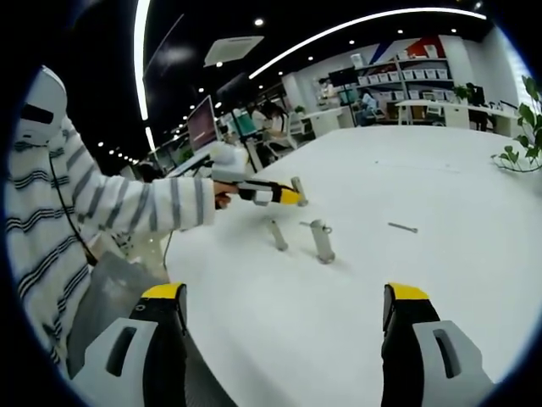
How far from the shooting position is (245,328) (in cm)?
18.6

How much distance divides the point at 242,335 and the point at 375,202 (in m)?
0.316

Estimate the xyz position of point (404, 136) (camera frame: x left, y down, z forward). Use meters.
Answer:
(-0.535, -0.306, 0.591)

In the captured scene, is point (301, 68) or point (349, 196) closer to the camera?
point (349, 196)

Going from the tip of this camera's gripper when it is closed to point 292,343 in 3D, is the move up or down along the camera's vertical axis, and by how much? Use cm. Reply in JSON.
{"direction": "down", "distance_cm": 8.6}

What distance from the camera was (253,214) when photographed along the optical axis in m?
0.440

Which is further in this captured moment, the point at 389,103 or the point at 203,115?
the point at 389,103

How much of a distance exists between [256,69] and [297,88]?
1.575 meters

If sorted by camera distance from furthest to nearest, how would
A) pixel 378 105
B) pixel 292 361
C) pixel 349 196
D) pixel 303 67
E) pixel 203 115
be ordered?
pixel 303 67, pixel 378 105, pixel 203 115, pixel 349 196, pixel 292 361

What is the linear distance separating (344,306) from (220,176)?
288mm

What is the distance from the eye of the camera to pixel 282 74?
4684mm

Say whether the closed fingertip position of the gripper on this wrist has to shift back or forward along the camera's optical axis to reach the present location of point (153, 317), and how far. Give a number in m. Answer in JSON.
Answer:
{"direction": "back", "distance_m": 0.046}

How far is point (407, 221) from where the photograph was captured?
23.6 cm

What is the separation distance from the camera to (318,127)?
10.796 feet

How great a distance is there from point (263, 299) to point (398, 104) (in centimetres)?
314.7

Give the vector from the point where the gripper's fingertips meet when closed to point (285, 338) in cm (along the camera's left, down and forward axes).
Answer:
(-0.3, 8.4, 3.6)

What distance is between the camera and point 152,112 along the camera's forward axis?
3275 millimetres

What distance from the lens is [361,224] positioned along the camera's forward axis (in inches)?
11.02

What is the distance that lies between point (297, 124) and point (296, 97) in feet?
7.450

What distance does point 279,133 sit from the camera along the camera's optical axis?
225.3 centimetres

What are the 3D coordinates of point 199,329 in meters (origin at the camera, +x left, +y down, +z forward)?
(0.116, 0.176, 0.196)

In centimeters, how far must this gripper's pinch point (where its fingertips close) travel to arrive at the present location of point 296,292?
10.3

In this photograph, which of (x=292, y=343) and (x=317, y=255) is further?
(x=317, y=255)

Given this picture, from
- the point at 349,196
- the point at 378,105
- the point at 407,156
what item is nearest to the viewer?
the point at 349,196

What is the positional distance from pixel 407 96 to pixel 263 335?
526.8cm

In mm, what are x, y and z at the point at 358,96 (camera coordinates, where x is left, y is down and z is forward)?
(-2004, -2821, 3612)

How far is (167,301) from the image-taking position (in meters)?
0.100
